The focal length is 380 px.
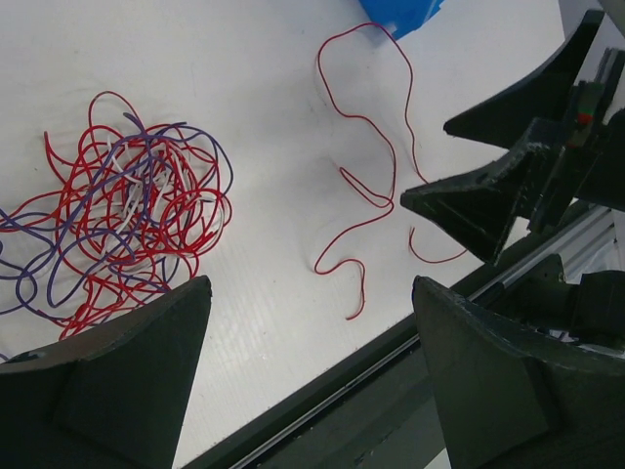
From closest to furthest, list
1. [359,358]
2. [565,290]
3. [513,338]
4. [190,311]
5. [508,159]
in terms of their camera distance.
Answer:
[513,338]
[190,311]
[508,159]
[359,358]
[565,290]

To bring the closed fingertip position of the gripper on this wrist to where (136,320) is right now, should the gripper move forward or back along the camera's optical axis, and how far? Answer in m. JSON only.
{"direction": "back", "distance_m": 0.052}

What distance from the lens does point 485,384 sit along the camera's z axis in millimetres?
86

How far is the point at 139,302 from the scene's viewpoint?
0.266 metres

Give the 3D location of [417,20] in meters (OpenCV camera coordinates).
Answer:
(0.093, -0.200, 0.345)

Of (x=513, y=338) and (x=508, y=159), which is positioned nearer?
(x=513, y=338)

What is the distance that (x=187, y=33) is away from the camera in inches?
11.47

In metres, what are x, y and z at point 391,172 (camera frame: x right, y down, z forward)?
(0.080, -0.071, 0.402)

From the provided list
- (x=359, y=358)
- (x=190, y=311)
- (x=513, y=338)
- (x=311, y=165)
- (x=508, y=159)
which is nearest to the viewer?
(x=513, y=338)

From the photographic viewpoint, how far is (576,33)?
22.8cm

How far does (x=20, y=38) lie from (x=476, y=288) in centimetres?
49.3

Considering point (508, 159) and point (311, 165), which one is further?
point (311, 165)

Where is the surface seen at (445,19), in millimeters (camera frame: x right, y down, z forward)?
(154, -261, 447)

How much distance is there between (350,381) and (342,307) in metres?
0.076

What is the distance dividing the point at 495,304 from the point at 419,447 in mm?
200

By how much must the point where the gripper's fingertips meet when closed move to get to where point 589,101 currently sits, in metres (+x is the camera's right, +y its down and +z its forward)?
(0.133, -0.084, 0.032)

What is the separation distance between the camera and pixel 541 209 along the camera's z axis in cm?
22.9

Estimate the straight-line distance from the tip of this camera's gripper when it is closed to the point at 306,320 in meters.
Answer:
0.207

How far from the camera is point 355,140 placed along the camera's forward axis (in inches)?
14.87

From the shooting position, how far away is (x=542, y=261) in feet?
1.807

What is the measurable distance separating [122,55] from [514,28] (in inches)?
20.01

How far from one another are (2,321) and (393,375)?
335 millimetres

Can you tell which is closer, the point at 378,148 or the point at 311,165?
the point at 311,165

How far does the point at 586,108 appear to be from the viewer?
0.589ft

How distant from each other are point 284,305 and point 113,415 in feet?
0.850

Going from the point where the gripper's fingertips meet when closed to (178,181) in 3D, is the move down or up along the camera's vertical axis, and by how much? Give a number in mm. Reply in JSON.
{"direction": "up", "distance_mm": 60}

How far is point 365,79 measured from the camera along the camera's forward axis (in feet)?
1.258
